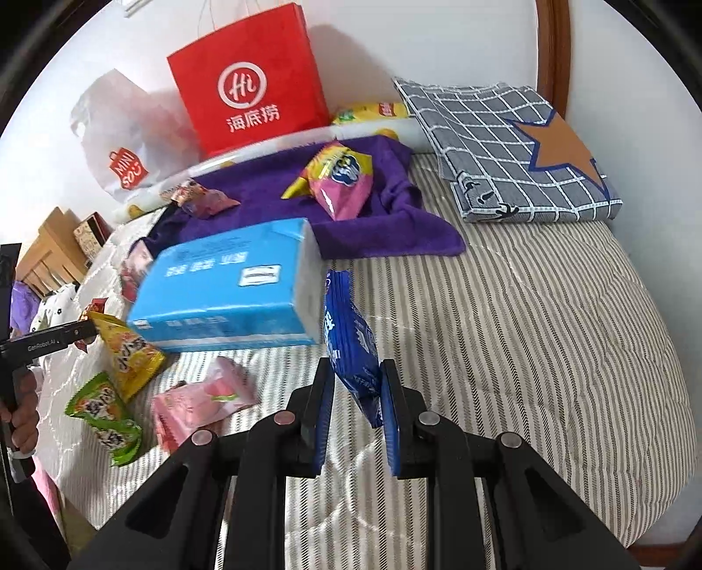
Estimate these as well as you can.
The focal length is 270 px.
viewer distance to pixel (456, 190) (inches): 10.4
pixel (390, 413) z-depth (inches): 3.3
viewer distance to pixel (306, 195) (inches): 11.1
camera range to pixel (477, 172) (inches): 9.3
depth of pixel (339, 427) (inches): 6.1
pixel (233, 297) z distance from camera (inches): 6.1
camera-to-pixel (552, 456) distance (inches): 4.7
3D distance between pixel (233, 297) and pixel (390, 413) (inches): 4.7
